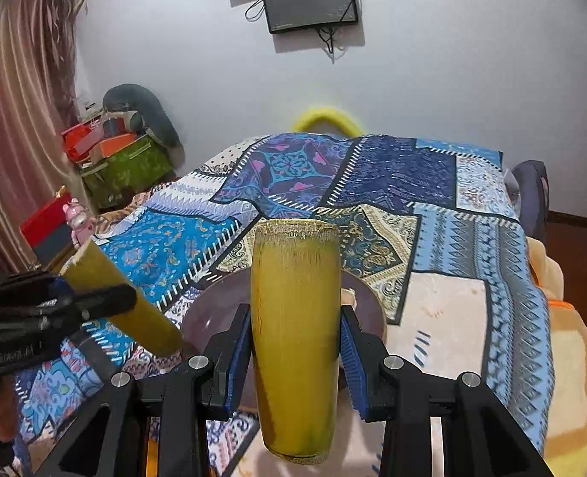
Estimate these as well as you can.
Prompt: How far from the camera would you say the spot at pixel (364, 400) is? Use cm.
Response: Approximately 6.5 centimetres

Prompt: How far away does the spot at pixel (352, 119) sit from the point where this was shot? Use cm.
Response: Approximately 115.2 centimetres

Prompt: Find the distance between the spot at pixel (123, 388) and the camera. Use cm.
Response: Approximately 5.8 centimetres

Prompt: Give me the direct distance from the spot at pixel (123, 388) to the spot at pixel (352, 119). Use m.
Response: Approximately 1.298 metres

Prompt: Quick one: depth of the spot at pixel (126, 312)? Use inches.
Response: Approximately 5.3 inches

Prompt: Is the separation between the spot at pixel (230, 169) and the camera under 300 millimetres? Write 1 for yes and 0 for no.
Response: 0

